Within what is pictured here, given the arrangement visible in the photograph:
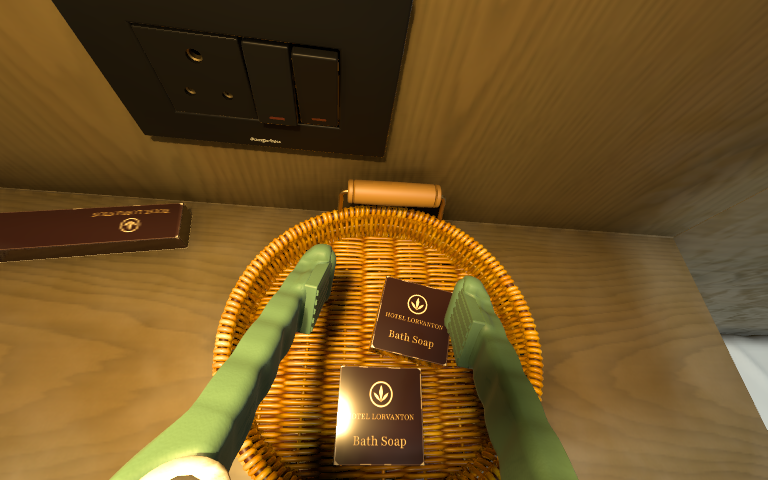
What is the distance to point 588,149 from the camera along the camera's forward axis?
219mm

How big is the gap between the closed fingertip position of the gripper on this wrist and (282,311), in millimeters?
71

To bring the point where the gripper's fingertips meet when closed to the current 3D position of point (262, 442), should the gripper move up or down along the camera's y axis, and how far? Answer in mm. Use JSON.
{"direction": "down", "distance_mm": 92}

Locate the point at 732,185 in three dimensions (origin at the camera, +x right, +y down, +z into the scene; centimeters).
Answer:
(27.7, -4.3, 25.3)

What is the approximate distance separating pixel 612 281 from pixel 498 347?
23.5 centimetres

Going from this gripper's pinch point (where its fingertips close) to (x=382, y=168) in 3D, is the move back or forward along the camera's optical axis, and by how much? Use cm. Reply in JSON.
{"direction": "forward", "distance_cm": 6.2}

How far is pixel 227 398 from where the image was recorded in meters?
0.08

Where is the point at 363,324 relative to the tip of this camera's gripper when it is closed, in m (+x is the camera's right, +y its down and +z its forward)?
(-0.020, 0.037, 0.064)

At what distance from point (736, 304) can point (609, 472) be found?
0.53 meters

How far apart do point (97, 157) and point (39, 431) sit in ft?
0.58

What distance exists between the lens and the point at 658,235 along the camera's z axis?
0.32 meters

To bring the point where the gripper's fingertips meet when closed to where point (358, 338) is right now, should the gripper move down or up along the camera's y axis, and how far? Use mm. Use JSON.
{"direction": "down", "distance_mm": 45}

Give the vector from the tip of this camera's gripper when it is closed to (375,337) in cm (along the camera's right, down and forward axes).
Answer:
(-1.0, 4.0, 4.2)

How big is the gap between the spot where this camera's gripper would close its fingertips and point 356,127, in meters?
0.10

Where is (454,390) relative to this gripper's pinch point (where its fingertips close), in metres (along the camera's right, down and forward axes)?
(0.045, 0.079, 0.049)

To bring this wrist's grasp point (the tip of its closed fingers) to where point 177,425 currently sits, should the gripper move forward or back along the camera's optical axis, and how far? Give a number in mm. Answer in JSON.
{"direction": "back", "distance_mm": 104}

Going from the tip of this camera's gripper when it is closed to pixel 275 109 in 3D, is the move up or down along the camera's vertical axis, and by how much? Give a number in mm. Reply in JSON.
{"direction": "up", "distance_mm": 98}

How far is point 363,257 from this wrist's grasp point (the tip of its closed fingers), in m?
0.09

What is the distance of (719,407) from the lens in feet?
0.82

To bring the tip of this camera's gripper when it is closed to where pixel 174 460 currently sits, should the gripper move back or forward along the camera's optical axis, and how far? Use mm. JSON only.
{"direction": "back", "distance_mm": 113}
